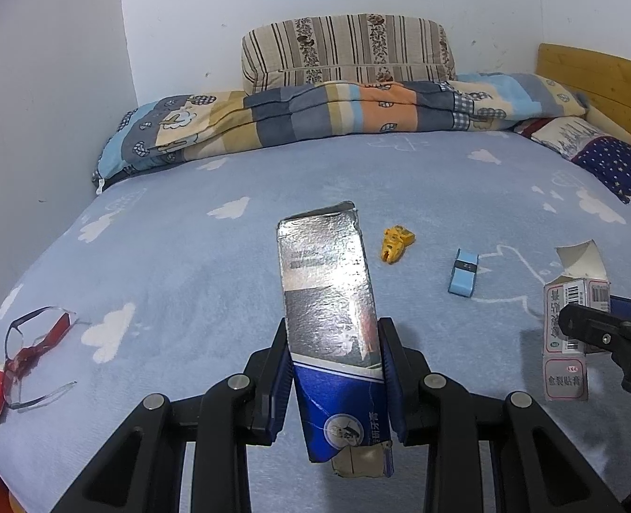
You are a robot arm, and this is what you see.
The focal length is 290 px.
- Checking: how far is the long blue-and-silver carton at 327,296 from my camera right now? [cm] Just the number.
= 10.2
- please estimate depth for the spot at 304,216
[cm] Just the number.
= 11.2
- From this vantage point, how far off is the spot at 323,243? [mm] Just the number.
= 108
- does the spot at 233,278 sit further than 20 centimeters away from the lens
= yes
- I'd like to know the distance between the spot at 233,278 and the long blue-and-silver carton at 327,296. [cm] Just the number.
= 25.7
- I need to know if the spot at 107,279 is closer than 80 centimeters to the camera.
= yes
